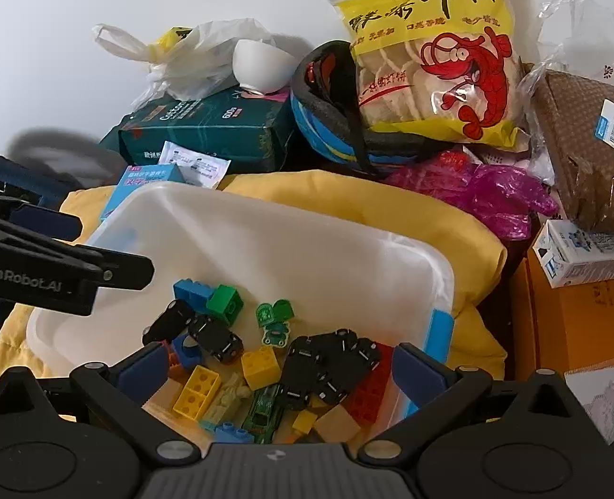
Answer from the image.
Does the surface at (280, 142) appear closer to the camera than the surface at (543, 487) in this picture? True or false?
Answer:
False.
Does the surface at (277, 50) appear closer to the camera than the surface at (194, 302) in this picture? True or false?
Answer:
False.
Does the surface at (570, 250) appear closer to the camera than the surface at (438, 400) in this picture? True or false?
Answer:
False.
